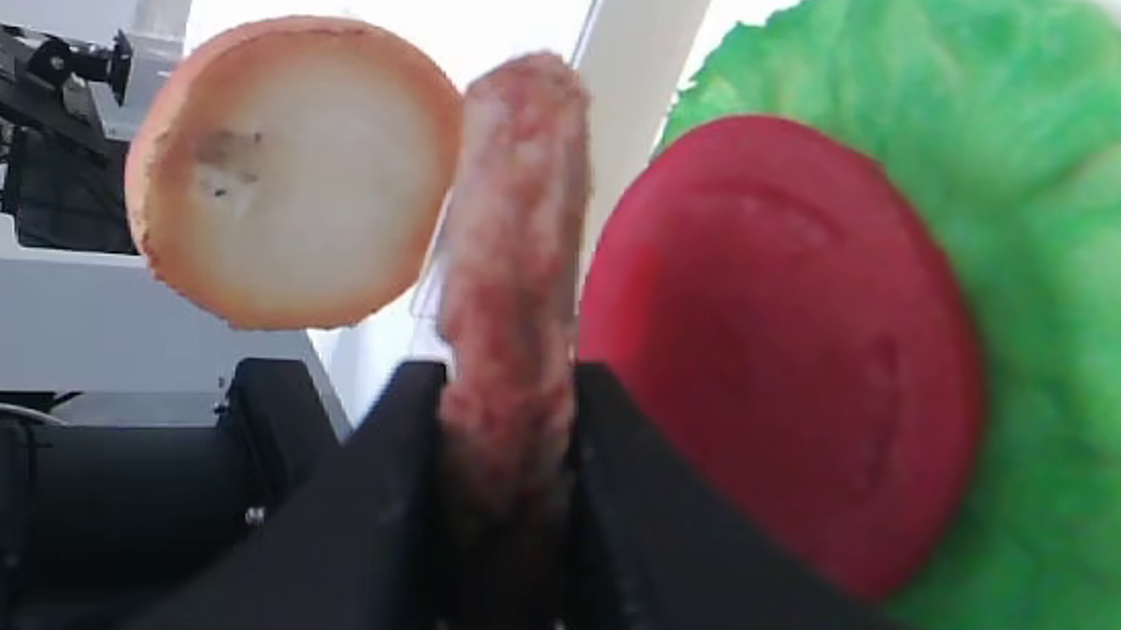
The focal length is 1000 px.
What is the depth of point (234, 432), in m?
0.440
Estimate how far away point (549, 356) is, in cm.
10.1
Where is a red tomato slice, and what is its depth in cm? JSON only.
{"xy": [776, 311], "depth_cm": 16.0}
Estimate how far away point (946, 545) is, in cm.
14.4
